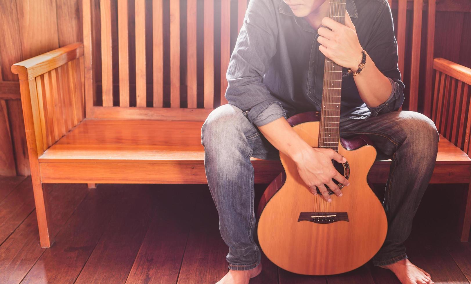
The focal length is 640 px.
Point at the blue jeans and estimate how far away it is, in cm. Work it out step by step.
Pixel: (250, 141)
Endpoints: (208, 181), (433, 168)
Span in pixels = sqrt((433 - 208)**2 + (181 - 168)**2) = 225 px
Real span ~ 67.7 cm
Distance from the camera = focal length * real span / span in pixels = 640 * 67.7 / 225 = 192.6 cm
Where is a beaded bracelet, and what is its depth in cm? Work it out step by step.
Pixel: (359, 65)
Endpoints: (354, 75), (364, 47)
Span in pixels = sqrt((364 - 354)**2 + (75 - 47)**2) = 30 px
Real span ~ 8.6 cm
Distance from the camera = focal length * real span / span in pixels = 640 * 8.6 / 30 = 183.5 cm
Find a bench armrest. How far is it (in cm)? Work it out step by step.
Pixel: (51, 96)
Endpoints: (32, 169), (62, 47)
Span in pixels = sqrt((62 - 32)**2 + (169 - 47)**2) = 126 px
Real span ~ 43.2 cm
Distance from the camera = focal length * real span / span in pixels = 640 * 43.2 / 126 = 219.4 cm
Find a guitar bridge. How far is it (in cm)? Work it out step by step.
Pixel: (323, 217)
Endpoints: (297, 218), (348, 216)
Span in pixels = sqrt((348 - 297)**2 + (218 - 216)**2) = 51 px
Real span ~ 15.2 cm
Distance from the camera = focal length * real span / span in pixels = 640 * 15.2 / 51 = 190.7 cm
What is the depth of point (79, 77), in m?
2.477
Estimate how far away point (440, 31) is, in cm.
260.3
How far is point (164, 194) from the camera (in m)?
2.638
